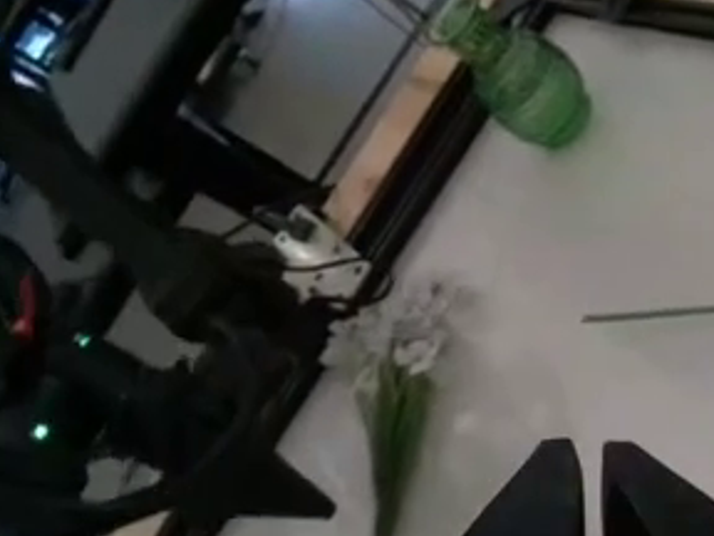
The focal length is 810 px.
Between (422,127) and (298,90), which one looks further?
(298,90)

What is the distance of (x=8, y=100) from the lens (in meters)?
0.667

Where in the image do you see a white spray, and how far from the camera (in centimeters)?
[400,368], 66.2 centimeters

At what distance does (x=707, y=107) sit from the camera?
529 millimetres

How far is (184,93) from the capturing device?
3.732 ft

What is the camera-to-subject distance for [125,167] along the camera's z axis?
45.14 inches

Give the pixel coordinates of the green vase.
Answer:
(519, 75)

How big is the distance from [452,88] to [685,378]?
0.421 metres

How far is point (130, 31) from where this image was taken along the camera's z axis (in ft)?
4.259

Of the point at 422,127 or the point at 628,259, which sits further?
the point at 422,127

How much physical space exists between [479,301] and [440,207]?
13.4cm

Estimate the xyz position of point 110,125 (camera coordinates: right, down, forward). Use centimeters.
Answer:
(-30.7, -18.0, 113.4)

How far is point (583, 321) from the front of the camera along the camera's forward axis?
532 millimetres

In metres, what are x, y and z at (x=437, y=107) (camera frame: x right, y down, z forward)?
(0.080, -0.152, 0.787)

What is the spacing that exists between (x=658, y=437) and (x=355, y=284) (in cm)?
36.1

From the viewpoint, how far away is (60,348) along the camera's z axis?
0.509 m

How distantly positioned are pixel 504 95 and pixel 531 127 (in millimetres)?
34

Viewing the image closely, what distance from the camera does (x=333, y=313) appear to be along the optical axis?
74.8 cm

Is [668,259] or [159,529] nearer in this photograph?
[668,259]
